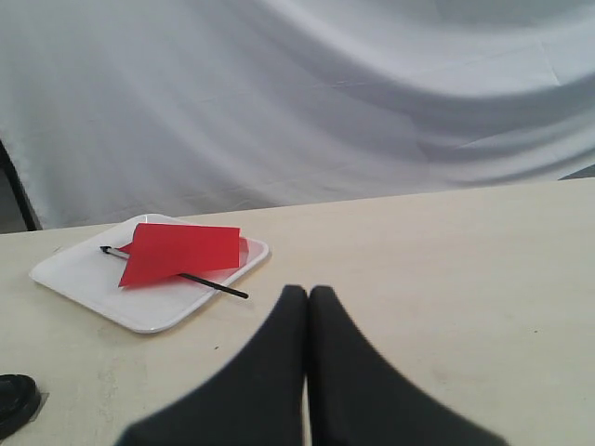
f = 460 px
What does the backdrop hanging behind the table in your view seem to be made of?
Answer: It seems to be made of fabric.
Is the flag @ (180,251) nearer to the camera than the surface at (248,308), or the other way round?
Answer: The surface at (248,308), I think.
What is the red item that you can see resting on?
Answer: The red item is resting on a white tray.
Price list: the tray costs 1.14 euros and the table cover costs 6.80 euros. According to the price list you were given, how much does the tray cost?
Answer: 1.14 euros
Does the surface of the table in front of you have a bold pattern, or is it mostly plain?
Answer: The table surface is mostly plain and pale, with a few small dark specks.
